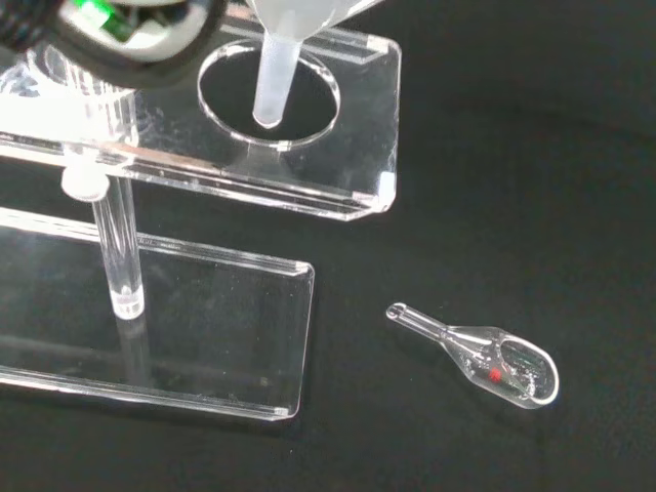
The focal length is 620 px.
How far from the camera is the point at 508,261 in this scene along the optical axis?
42.7cm

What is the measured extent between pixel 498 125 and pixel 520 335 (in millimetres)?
181

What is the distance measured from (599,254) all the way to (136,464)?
332 millimetres

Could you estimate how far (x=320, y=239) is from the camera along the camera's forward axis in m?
0.40

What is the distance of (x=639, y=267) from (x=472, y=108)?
17.2 centimetres

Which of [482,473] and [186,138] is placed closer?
[186,138]

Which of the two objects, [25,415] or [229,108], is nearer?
[229,108]

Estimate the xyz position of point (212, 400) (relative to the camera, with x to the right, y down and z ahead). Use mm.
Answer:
(-63, 82, 336)

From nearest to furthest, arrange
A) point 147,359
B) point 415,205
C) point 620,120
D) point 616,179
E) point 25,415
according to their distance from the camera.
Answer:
1. point 25,415
2. point 147,359
3. point 415,205
4. point 616,179
5. point 620,120

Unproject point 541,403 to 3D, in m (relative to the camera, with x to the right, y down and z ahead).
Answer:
(0.122, 0.091, 0.367)

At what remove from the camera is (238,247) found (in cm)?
38.8

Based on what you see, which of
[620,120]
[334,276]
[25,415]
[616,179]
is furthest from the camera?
[620,120]

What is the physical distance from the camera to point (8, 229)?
36.3 centimetres

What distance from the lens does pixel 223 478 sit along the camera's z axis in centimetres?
31.8

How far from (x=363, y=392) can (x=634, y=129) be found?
34.2 centimetres

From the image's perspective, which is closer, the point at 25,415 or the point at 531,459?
the point at 25,415

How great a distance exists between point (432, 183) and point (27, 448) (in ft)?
0.98

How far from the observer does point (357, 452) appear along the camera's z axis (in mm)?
338

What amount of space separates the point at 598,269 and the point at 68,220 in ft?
1.15

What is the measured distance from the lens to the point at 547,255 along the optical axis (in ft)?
1.43

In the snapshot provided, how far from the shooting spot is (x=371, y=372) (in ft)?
1.19

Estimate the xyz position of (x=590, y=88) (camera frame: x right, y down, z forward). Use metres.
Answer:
(0.223, -0.136, 0.543)

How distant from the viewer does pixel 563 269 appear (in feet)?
1.42
